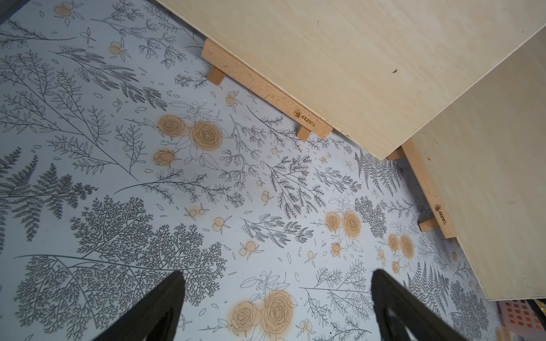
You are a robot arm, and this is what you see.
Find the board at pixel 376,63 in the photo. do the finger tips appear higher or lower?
Lower

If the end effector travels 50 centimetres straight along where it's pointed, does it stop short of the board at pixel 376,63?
Nope

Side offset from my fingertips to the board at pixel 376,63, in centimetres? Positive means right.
12.2

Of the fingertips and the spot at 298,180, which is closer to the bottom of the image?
The fingertips

